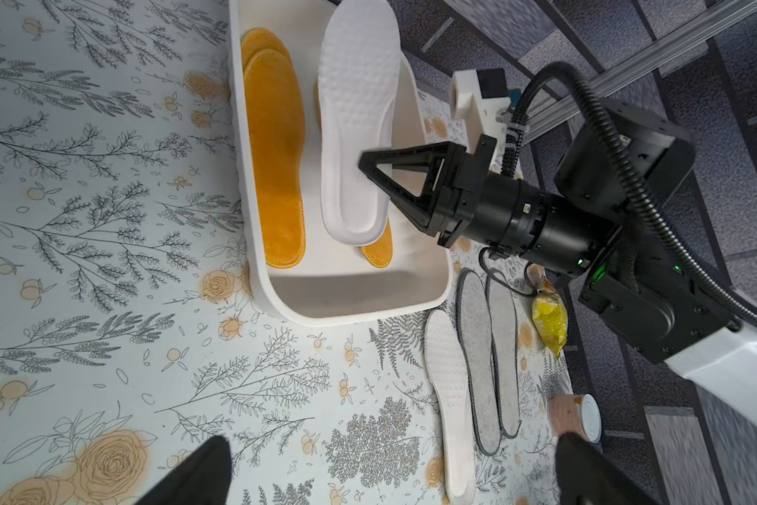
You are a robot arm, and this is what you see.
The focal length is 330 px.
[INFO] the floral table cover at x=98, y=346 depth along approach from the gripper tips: 13.3 cm
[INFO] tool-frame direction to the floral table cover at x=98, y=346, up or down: down
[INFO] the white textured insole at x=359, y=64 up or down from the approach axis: up
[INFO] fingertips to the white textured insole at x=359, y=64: 29.9 cm
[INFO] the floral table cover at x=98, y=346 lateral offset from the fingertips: left 21.7 cm
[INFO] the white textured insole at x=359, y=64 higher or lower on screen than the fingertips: higher
